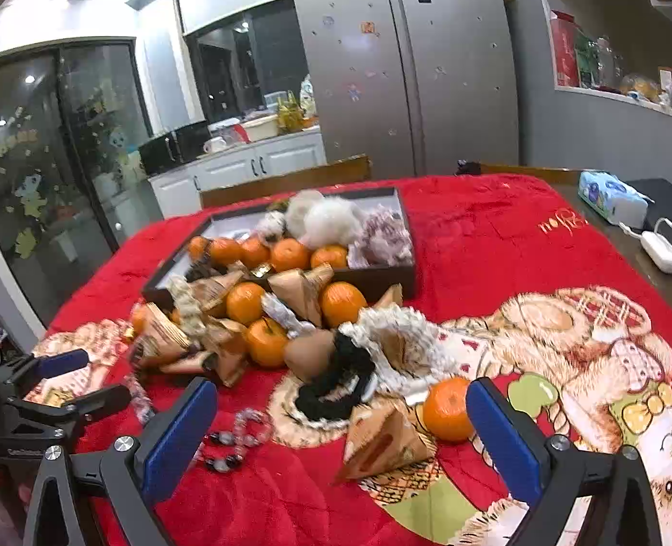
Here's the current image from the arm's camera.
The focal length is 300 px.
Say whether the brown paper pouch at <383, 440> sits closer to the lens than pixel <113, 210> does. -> yes
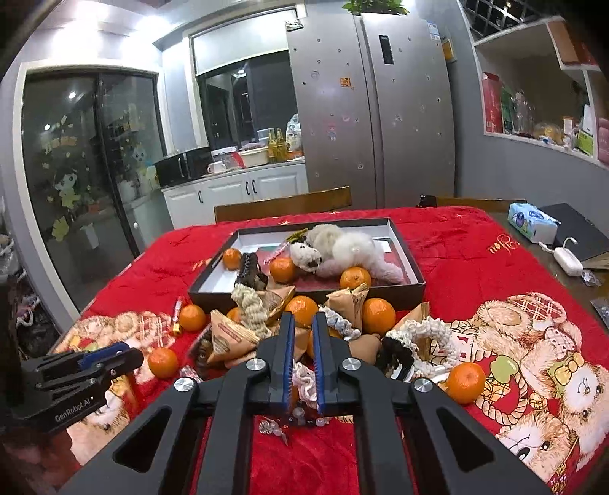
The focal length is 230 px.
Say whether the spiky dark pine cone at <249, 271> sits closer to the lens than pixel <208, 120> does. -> yes
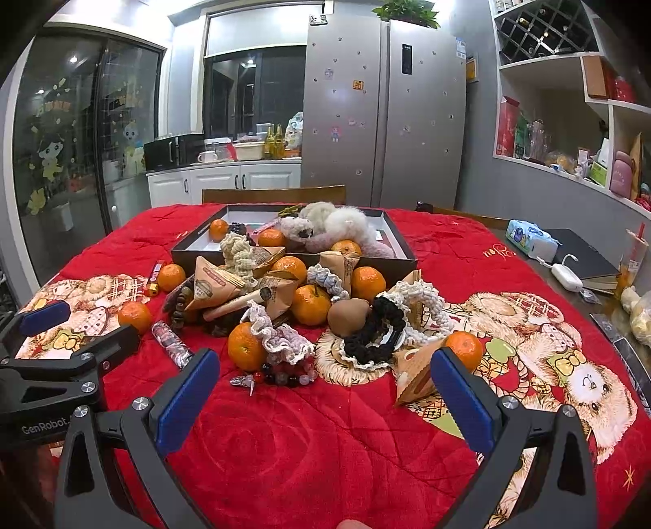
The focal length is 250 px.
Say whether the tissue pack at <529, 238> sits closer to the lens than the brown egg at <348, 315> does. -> no
